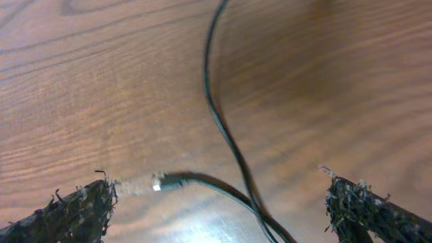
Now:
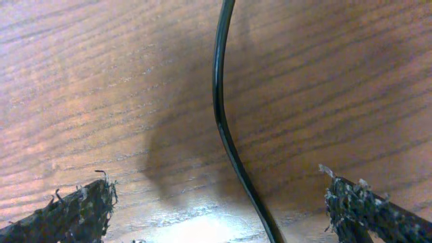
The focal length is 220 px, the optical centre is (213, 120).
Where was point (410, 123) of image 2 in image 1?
[309, 94]
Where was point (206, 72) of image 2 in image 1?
[200, 72]
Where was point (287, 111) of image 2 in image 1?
[246, 91]
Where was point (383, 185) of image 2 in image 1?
[296, 128]
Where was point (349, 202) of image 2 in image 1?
on the gripper
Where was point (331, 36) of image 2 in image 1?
[268, 49]
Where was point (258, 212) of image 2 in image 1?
[231, 148]
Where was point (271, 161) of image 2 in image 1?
[237, 120]
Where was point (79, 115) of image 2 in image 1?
[125, 101]
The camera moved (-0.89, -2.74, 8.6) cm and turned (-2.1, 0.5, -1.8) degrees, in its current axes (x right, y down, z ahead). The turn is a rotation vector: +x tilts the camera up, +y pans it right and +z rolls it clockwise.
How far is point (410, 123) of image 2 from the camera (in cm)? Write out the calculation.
Same point in image 1: (309, 94)
Lens distortion: small
Without the rotation = (309, 94) rotated by (2.1, -0.5, 1.8) degrees = (308, 89)
Disparity in x = 308 - 410 = -102 px
Pixels from centre = 308 - 213 = 95 px
Depth = (focal length · move right - pixels from centre · move ahead) / disparity = (220 · (-0.89) - 95 · 8.6) / (-102) = (-195.8 - 817) / (-102) = -1012.8 / (-102) = 9.9 cm
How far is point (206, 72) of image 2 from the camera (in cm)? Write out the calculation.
Same point in image 1: (200, 72)
Lens distortion: small
Without the rotation = (200, 72) rotated by (2.1, -0.5, 1.8) degrees = (200, 63)
Disparity in y = 63 - 72 = -9 px, too small to triangulate
Depth by eye ≈ 11.8 cm
